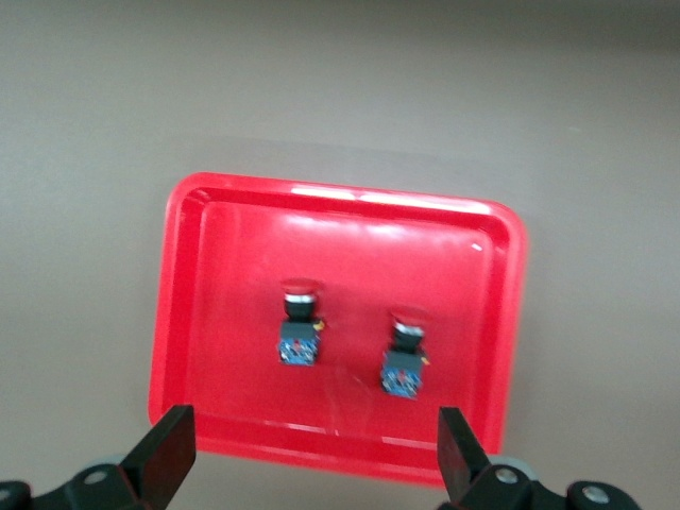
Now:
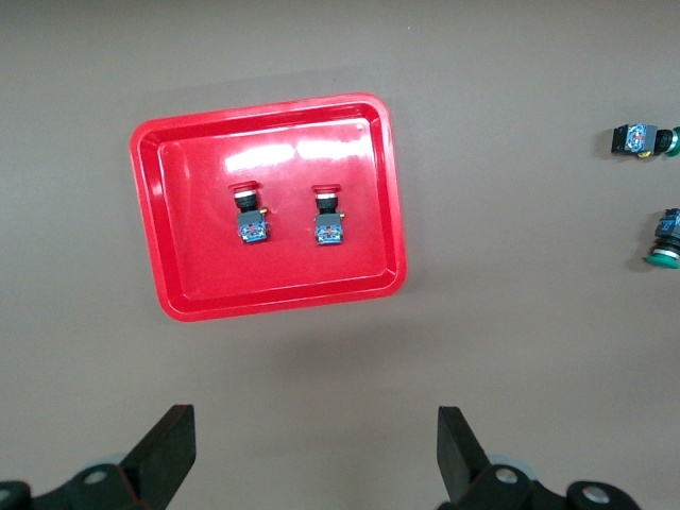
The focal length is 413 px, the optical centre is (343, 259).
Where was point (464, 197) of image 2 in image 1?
[602, 372]
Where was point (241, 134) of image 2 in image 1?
[317, 215]
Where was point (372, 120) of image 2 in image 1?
[498, 242]
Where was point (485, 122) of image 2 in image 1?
[654, 277]
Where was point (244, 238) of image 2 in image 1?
[284, 356]
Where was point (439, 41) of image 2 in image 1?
[613, 156]
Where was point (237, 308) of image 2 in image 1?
[248, 449]
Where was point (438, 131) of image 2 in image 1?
[584, 273]
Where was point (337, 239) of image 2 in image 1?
[410, 392]
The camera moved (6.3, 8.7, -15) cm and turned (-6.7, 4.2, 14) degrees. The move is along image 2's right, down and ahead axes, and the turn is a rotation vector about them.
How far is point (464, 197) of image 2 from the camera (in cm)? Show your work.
Same point in image 1: (602, 372)
Lens distortion: small
Without the rotation = (602, 372) rotated by (6.7, -4.2, -14) degrees = (571, 260)
Parallax in x = 571 - 464 = 107 px
Pixels from centre = 571 - 343 = 228 px
Depth = (focal length * move right - pixels from centre * move ahead) / parallax = (413 * 6.3 - 228 * (-15)) / 107 = (2601.9 - (-3420)) / 107 = 6021.9 / 107 = 56.3 cm
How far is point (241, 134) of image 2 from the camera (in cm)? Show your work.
Same point in image 1: (317, 215)
Lens distortion: small
Without the rotation = (317, 215) rotated by (6.7, -4.2, -14) degrees = (270, 177)
Parallax in y = 177 - 134 = 43 px
Pixels from centre = 177 - 259 = -82 px
Depth = (focal length * move down - pixels from centre * move ahead) / parallax = (413 * 8.7 - (-82) * (-15)) / 43 = (3593.1 - 1230) / 43 = 2363.1 / 43 = 55.0 cm
